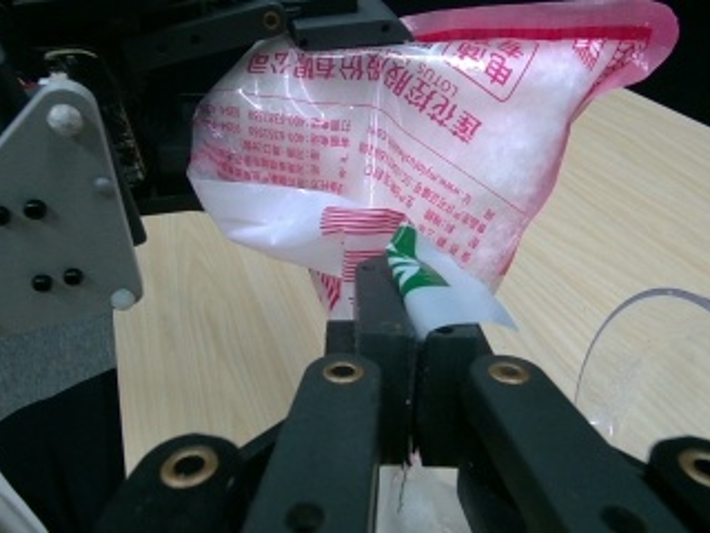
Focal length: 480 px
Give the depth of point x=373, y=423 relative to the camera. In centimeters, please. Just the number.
6.1

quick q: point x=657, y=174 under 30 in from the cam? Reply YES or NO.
YES

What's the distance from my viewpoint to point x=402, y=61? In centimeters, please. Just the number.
14.8

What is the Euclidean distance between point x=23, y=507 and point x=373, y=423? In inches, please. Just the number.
15.3

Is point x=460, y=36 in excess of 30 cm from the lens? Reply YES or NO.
NO

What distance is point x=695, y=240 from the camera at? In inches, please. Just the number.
14.9

